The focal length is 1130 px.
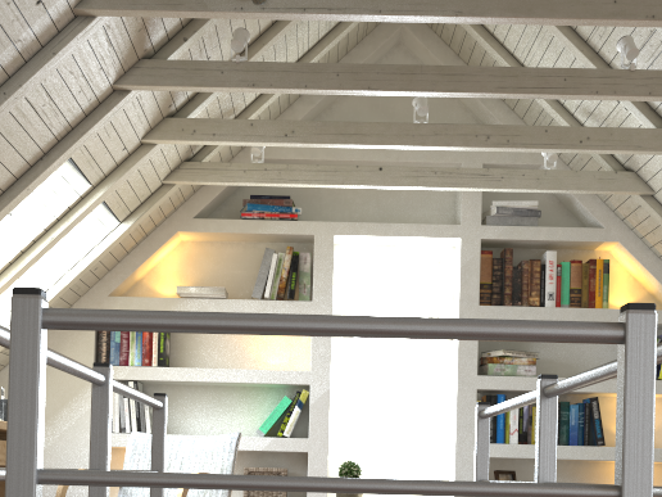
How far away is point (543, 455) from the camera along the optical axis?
6.54ft

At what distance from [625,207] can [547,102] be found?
0.66 meters

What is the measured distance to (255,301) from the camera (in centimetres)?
542

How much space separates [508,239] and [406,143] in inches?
50.5

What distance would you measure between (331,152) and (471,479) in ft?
5.56

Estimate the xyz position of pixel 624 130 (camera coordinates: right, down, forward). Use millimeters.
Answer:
(1094, -427, 4416)

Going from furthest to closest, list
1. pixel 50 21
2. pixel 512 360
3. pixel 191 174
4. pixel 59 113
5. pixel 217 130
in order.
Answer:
1. pixel 512 360
2. pixel 191 174
3. pixel 217 130
4. pixel 59 113
5. pixel 50 21

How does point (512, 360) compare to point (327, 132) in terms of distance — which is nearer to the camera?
point (327, 132)

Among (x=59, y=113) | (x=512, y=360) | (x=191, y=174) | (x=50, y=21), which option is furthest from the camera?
(x=512, y=360)

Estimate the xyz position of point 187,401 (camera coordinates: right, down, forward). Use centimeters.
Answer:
(-71, 74, 552)

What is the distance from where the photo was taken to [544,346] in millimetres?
5597

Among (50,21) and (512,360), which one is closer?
(50,21)

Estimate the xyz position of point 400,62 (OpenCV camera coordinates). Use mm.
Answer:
(342, -900, 5863)

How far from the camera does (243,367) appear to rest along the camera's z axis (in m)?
5.55

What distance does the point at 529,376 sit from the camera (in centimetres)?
536

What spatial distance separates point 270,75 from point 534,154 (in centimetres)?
212

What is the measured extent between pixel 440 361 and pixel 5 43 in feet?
10.2

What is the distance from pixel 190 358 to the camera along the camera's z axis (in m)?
5.56

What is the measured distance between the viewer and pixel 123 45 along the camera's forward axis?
3.64 metres

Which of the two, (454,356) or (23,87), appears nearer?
(23,87)

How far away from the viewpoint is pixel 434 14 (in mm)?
3215

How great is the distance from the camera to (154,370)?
5342 millimetres

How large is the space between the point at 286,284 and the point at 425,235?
70 centimetres
